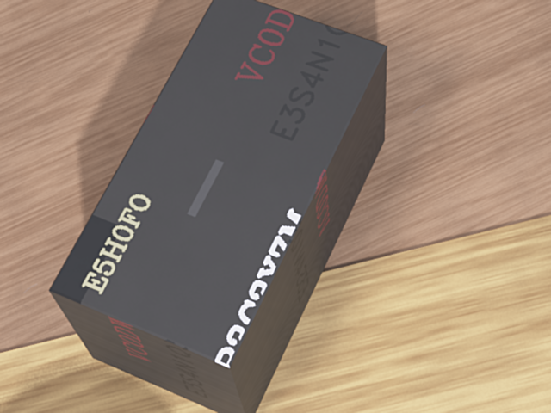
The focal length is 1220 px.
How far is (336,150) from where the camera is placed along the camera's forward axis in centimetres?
43.2

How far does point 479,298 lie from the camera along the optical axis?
1.586ft

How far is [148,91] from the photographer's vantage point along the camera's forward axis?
0.54m

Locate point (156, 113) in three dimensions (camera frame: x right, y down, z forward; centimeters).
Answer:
(-4.3, -3.4, 44.2)

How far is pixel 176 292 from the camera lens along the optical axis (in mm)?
412

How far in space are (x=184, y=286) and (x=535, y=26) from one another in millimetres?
220

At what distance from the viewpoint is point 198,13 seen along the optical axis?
55.3 centimetres

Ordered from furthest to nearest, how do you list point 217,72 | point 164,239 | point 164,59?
point 164,59, point 217,72, point 164,239

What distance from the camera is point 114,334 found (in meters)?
0.43

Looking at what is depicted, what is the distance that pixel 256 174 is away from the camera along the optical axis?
0.43m

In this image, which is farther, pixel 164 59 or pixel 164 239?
pixel 164 59

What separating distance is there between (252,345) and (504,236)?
0.13 metres

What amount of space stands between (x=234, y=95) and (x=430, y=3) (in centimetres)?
14.3

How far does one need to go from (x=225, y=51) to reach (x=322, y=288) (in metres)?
0.10

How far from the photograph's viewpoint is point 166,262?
0.42m

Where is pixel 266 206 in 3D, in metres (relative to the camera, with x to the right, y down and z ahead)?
(-0.003, 0.000, 0.424)

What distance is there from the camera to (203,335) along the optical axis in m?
0.41

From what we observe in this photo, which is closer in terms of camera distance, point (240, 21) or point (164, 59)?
point (240, 21)

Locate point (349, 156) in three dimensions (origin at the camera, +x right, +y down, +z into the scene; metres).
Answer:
(0.028, -0.019, 0.457)

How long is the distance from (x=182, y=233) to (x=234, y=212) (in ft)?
0.06

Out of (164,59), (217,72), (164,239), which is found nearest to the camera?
(164,239)

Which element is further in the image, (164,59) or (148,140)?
(164,59)

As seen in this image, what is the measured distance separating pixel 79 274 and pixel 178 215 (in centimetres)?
3.9
